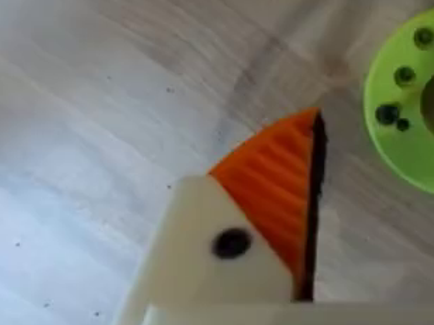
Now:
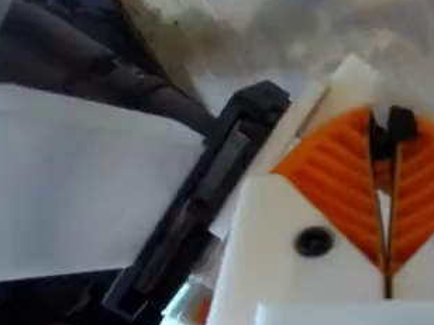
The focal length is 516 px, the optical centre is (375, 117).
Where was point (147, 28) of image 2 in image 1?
out of view
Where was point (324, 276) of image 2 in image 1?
on the gripper
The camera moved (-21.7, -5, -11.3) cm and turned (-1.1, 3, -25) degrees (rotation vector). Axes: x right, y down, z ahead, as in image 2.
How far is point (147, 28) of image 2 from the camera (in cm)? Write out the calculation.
In image 1: out of view, so can't triangulate
Estimated depth ≈ 38.0 cm
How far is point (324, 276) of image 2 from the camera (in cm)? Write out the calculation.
In image 1: it moves with the camera, so can't triangulate
Estimated depth ≈ 12.8 cm
